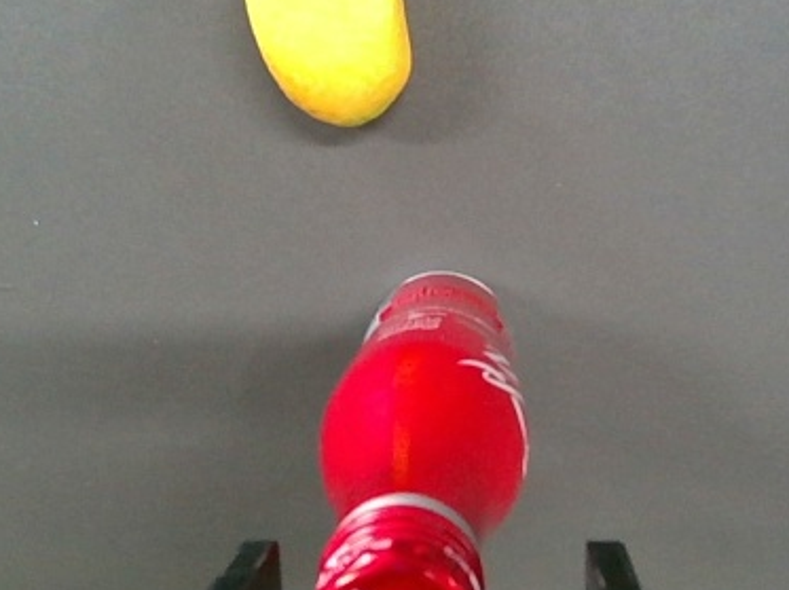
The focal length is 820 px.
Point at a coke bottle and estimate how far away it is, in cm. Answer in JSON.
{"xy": [424, 423], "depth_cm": 16.1}
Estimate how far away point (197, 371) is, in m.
0.304
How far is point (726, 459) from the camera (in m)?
0.315
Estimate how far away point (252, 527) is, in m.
0.316
